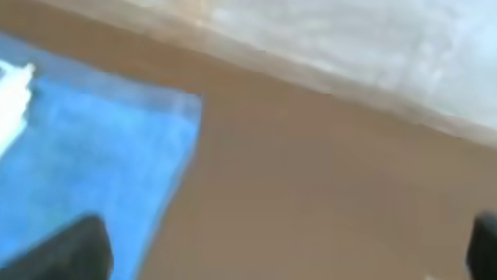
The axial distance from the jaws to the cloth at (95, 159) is 244 millimeters.
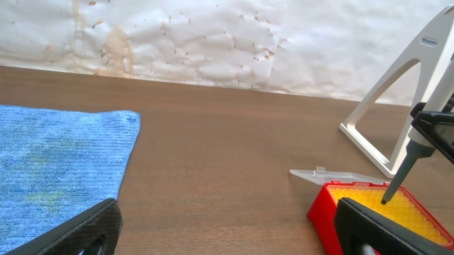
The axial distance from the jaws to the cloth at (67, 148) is 200 millimeters.
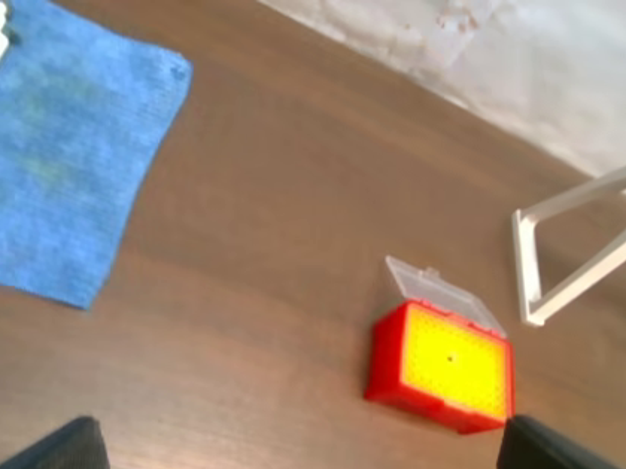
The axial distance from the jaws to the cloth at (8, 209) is 277 millimeters.
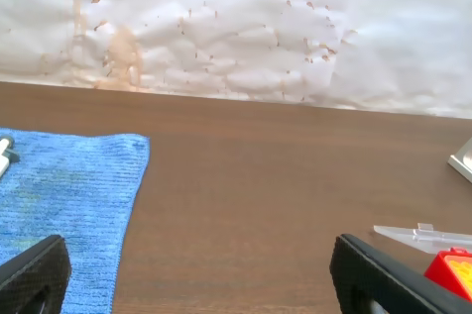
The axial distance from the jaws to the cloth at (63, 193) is 206 millimeters.
